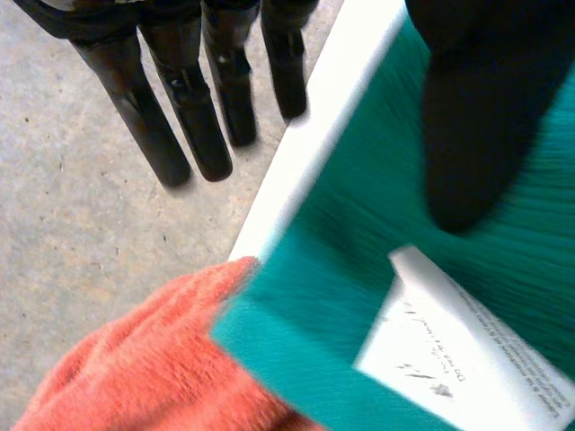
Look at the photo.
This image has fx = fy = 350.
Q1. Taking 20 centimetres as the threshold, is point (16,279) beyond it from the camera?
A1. yes

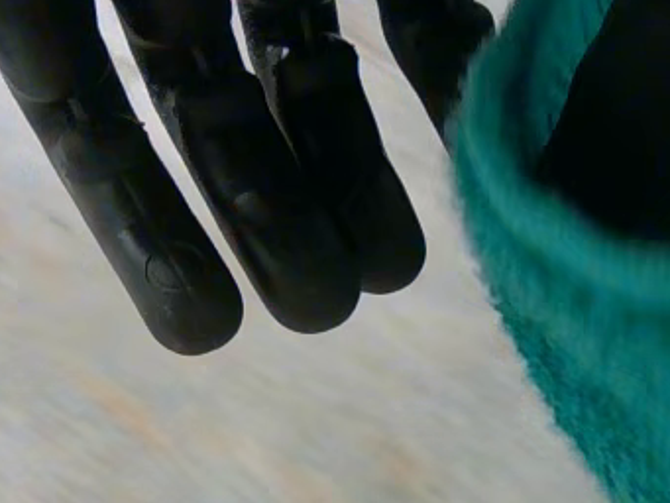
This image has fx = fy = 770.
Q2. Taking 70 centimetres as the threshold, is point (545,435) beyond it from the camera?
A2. no

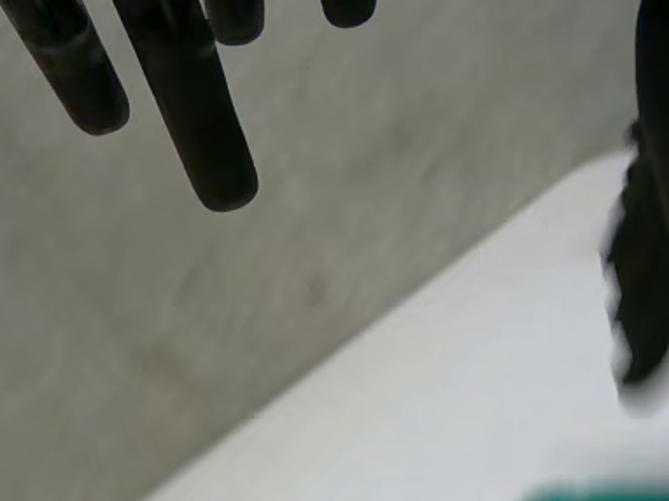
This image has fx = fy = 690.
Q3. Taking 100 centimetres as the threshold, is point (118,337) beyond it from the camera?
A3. no

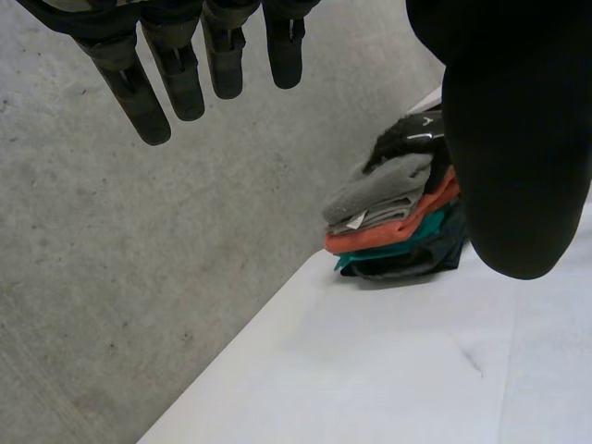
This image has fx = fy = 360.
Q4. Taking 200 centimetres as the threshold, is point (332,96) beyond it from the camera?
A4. no

